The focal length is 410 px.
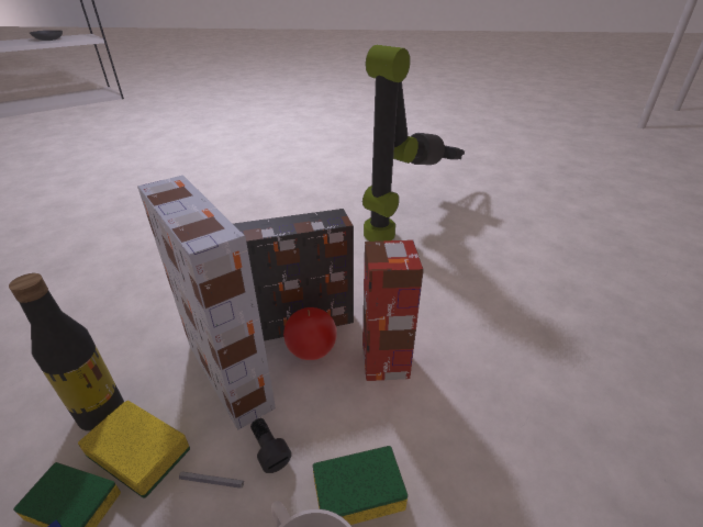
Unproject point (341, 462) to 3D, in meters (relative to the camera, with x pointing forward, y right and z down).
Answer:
(0.484, -0.012, 0.233)

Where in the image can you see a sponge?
(67,499)

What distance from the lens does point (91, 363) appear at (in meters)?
0.510

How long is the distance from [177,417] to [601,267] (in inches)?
32.89

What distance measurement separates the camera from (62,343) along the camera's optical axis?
47.5 centimetres

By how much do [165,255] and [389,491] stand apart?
389mm

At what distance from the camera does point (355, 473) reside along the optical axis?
1.553 feet

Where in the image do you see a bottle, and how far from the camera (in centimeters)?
(66, 355), 47.9 centimeters

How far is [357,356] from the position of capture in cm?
66.0

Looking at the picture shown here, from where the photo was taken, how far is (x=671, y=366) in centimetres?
64.3

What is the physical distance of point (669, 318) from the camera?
0.730 meters

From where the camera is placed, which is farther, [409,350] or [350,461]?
[409,350]

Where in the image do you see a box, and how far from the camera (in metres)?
(390,307), 0.537 metres

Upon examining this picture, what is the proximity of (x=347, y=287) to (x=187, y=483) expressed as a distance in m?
0.344

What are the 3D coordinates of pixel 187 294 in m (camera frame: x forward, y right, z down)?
(0.490, -0.195, 0.037)

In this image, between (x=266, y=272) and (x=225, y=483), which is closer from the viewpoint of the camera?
(x=225, y=483)

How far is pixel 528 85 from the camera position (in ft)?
7.214

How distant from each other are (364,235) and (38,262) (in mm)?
694

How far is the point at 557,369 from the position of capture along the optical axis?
63.8cm

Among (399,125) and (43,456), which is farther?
(399,125)
